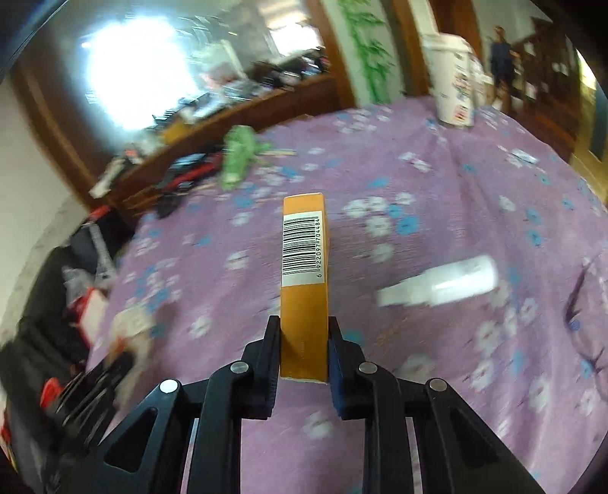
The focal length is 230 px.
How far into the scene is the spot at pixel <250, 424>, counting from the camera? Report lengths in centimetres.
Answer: Somewhere near 15.3 centimetres.
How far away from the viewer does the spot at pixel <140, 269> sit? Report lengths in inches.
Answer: 13.8 inches or so.
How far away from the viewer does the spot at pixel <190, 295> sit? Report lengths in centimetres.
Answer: Its depth is about 26.6 centimetres.
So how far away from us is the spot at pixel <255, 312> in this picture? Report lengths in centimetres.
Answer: The spot at pixel <255, 312> sits about 21.9 centimetres away.
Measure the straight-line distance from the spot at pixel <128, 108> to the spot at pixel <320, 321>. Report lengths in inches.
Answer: Roughly 49.1 inches.
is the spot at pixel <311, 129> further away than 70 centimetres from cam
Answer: no
